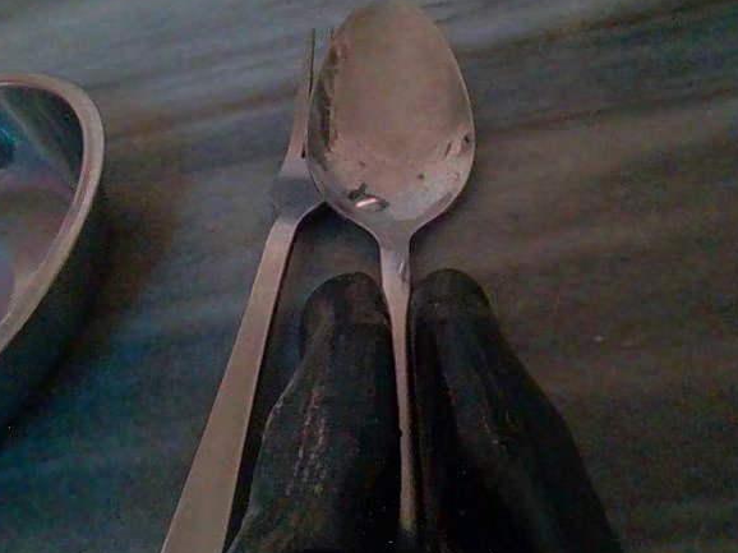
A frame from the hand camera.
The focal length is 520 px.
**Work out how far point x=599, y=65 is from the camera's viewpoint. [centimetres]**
14 cm

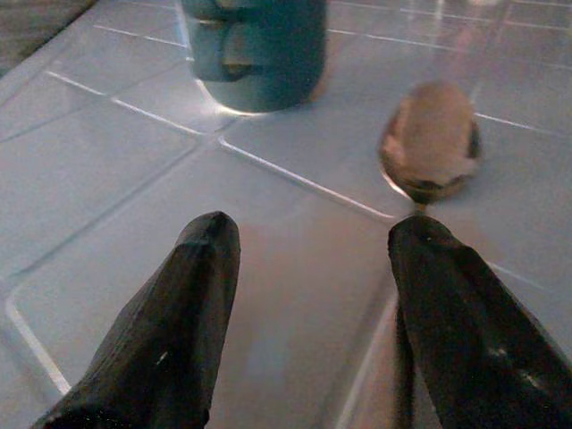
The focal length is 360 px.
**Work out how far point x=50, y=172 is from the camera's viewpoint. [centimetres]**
17 cm

